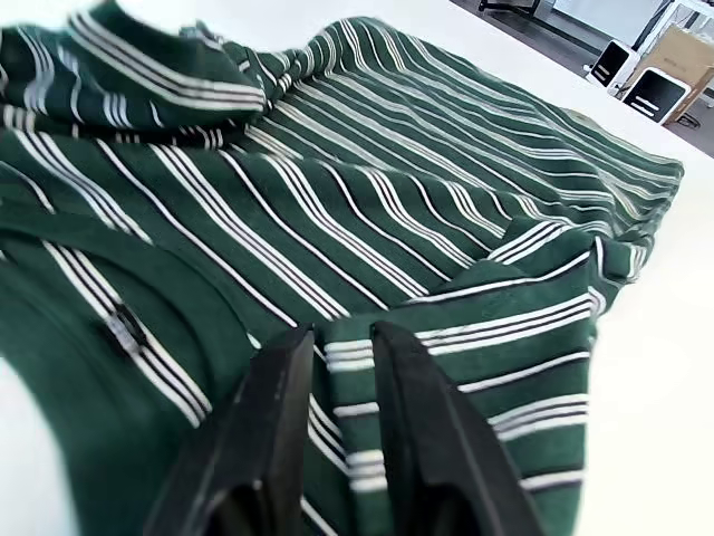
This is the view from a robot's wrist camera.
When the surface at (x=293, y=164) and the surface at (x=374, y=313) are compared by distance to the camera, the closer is the surface at (x=374, y=313).
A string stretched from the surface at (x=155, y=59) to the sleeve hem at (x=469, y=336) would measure seventeen centimetres.
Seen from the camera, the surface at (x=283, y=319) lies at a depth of thirteen centimetres.
